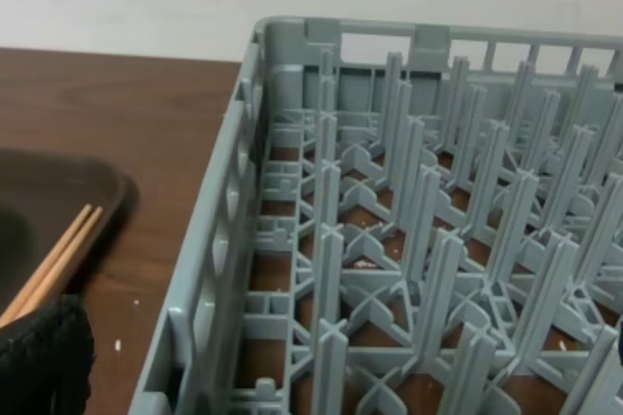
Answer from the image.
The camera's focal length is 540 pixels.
To grasp the grey rack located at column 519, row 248, the jaws have to slide right.
Along the gripper's pointing direction, the grey rack lies ahead of the fingertips by 187 mm.
